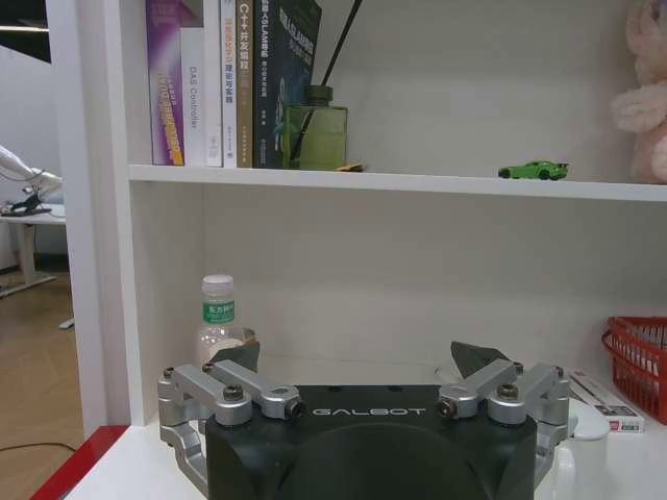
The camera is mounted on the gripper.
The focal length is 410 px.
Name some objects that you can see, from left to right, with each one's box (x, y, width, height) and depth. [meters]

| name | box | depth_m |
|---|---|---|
| book | [146, 0, 38, 166] | 0.501 |
| book | [180, 27, 26, 139] | 0.503 |
| clear plastic bottle | [196, 275, 55, 90] | 0.533 |
| white round object | [201, 275, 32, 21] | 0.525 |
| book | [203, 0, 19, 167] | 0.500 |
| book | [221, 0, 16, 168] | 0.506 |
| book | [237, 0, 17, 168] | 0.516 |
| book | [254, 0, 68, 169] | 0.545 |
| green glass diffuser bottle | [282, 85, 66, 86] | 0.574 |
| green toy car | [498, 160, 71, 20] | 0.504 |
| book | [567, 370, 77, 63] | 0.579 |
| red plastic basket | [602, 317, 65, 107] | 0.623 |

